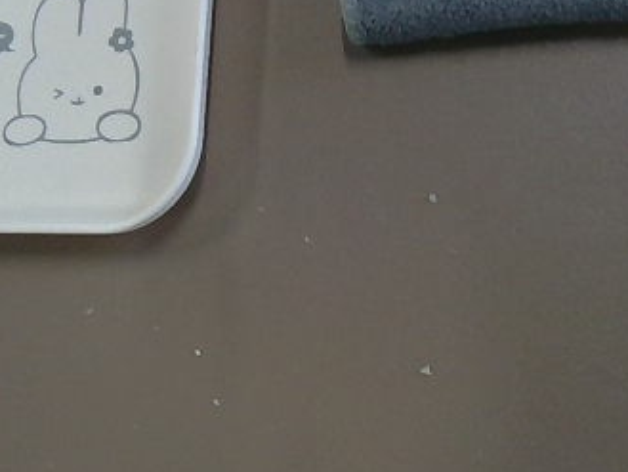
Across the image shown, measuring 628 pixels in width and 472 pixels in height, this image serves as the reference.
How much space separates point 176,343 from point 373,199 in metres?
0.086

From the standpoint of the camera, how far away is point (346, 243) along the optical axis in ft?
0.972

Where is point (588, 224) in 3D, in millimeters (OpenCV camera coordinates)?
(85, -4, 272)

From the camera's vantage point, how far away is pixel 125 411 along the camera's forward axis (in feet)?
1.027

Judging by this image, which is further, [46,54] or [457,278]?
[46,54]

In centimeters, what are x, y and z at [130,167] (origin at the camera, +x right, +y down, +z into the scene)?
(-6.8, -2.5, 32.7)

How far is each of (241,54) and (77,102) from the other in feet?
0.227

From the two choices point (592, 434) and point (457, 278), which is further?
point (457, 278)

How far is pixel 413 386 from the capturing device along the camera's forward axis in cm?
28.1

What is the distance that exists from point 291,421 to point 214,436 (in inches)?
1.11

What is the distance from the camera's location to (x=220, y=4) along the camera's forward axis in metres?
0.327

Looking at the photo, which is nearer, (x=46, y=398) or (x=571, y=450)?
(x=571, y=450)

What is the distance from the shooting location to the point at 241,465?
0.970 ft

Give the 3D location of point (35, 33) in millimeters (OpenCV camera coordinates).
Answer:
(-111, -80, 353)

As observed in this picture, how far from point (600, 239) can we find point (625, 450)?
0.206 feet

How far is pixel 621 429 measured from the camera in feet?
0.851

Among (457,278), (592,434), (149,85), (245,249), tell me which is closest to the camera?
(592,434)

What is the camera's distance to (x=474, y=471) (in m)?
0.271

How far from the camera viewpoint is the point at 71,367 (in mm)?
323

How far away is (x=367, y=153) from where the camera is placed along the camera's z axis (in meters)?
0.299

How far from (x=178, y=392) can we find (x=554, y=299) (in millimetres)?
131

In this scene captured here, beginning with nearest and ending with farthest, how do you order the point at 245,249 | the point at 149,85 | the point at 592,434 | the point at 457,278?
1. the point at 592,434
2. the point at 457,278
3. the point at 245,249
4. the point at 149,85

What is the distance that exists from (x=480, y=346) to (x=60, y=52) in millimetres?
198
